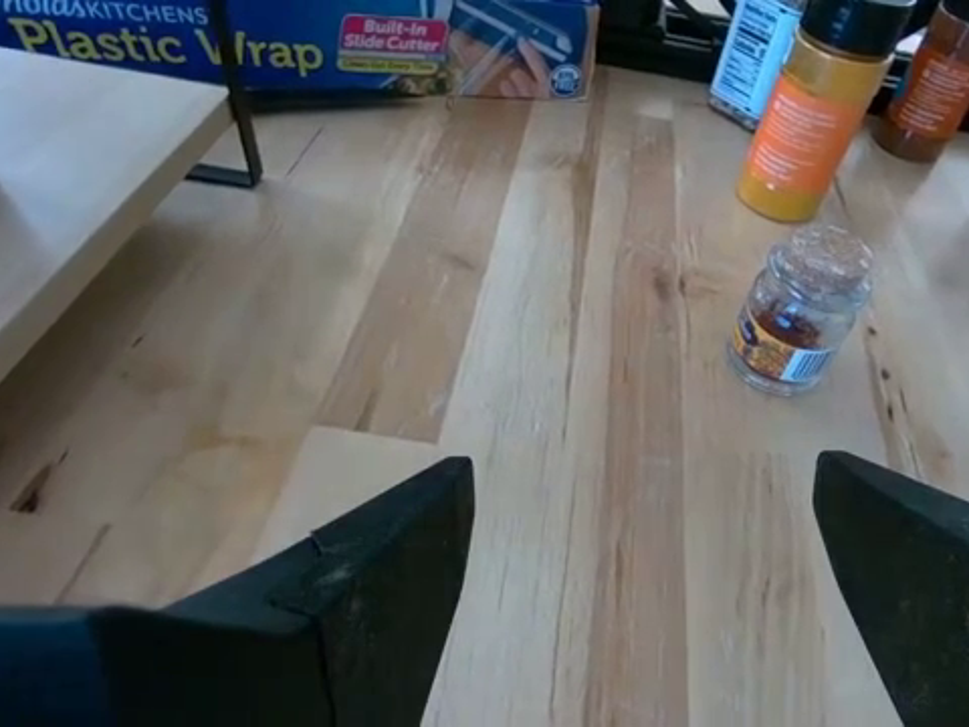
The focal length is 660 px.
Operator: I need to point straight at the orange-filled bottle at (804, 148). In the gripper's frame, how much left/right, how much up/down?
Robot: right 4.0 in and up 1.9 in
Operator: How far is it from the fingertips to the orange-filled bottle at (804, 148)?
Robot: 10.5 in
